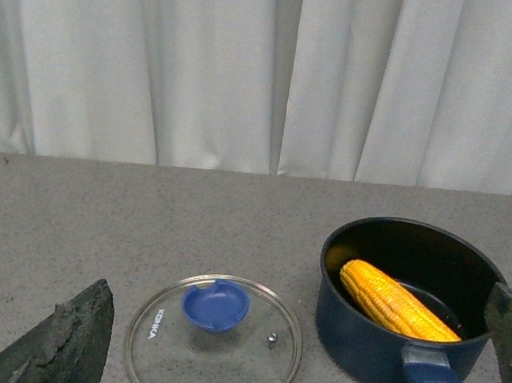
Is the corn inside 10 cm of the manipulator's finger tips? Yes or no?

no

